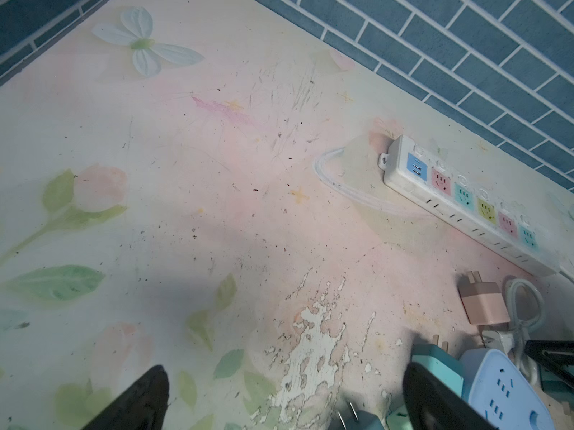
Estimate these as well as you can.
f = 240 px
Q: Is the square power strip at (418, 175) on the gripper's right or left side? Answer in JSON.
A: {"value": "right"}
